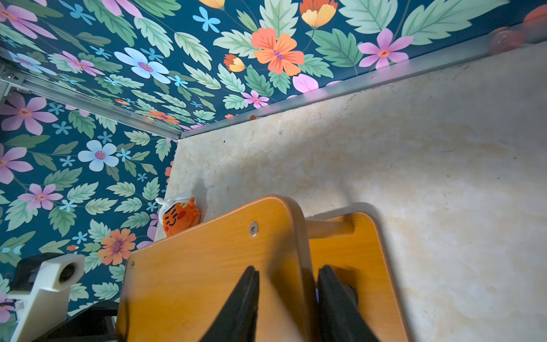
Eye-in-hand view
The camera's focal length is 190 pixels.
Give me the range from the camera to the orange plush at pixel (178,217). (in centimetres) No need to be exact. 42
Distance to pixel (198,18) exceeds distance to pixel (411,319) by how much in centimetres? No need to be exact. 8
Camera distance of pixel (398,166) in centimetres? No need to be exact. 20
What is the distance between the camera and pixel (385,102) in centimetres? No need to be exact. 23
